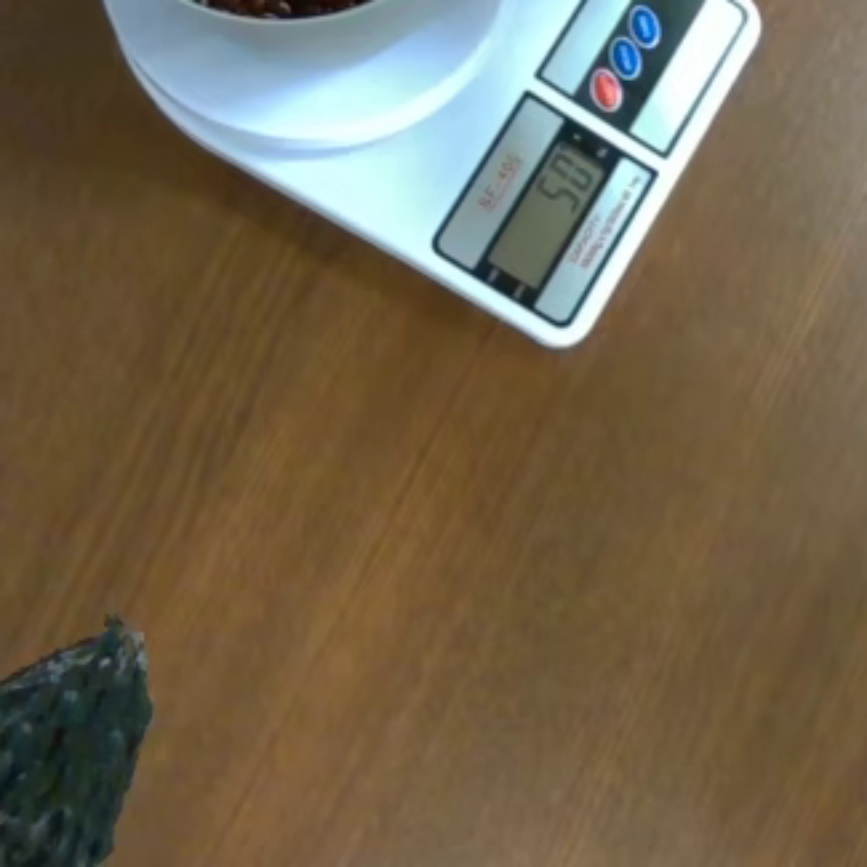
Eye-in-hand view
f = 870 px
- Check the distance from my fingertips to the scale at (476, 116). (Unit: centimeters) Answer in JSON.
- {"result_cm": 24.8}
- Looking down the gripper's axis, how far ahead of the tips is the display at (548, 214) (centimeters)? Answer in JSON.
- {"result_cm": 23.1}
